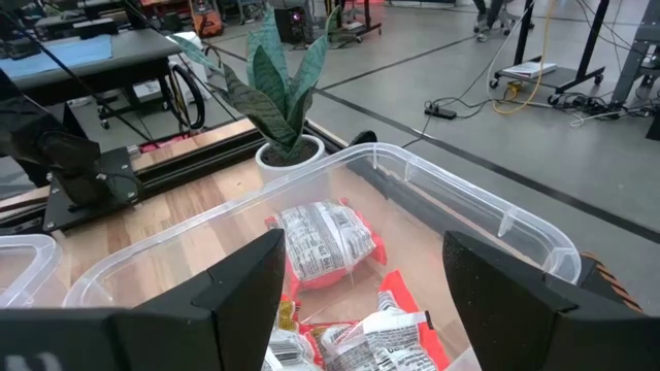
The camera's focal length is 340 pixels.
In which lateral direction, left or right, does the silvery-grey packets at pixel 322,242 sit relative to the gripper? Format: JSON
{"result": "left"}
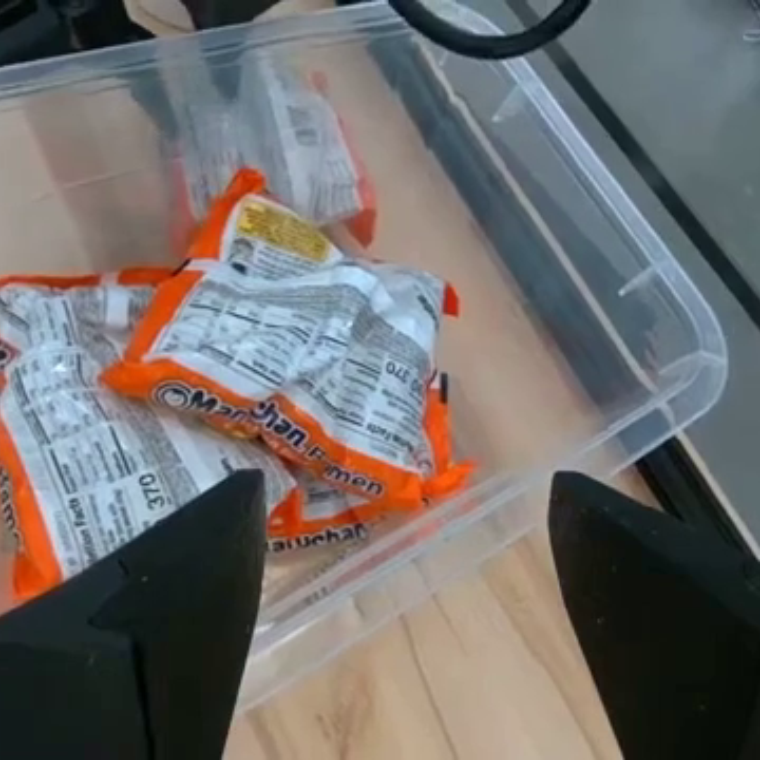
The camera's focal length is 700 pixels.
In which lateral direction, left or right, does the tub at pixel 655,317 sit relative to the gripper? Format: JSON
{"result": "right"}
